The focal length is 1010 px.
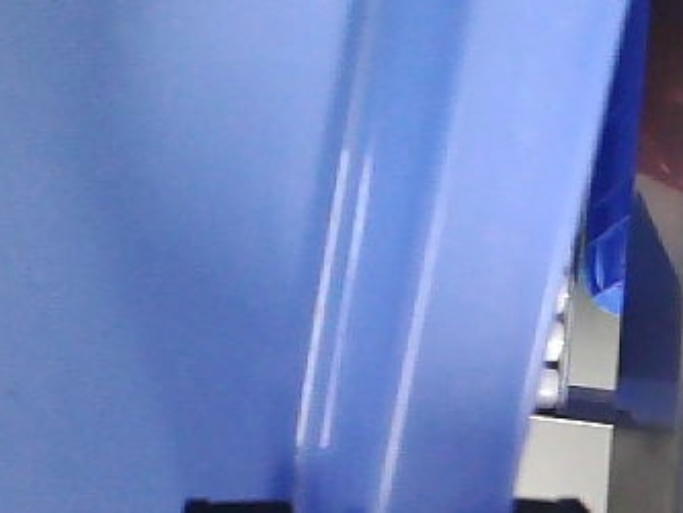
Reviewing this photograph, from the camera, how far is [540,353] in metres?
0.100

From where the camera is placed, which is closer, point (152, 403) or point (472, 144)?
point (472, 144)

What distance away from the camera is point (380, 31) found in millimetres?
143

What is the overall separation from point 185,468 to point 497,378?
0.228 feet

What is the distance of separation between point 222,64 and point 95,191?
0.089 ft

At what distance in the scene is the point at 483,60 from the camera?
101 mm

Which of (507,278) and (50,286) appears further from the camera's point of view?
(50,286)

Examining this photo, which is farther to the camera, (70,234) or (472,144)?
(70,234)

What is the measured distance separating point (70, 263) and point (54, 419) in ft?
0.077

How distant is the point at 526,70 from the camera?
99 millimetres

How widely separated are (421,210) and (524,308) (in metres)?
0.016

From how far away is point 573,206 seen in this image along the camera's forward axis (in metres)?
0.097

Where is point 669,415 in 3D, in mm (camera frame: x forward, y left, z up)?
(185, -61, -29)

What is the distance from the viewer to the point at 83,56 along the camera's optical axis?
6.10 inches

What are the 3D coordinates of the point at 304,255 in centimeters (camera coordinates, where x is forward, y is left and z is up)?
(15.1, 0.5, 0.0)

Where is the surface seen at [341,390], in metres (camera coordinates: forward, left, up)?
(0.137, 0.000, -0.018)

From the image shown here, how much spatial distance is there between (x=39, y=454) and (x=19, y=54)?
6.0 cm

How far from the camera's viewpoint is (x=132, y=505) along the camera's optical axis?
154 millimetres

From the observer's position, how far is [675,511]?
17.5cm

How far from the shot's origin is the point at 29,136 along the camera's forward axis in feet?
0.507

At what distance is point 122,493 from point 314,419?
0.032 metres
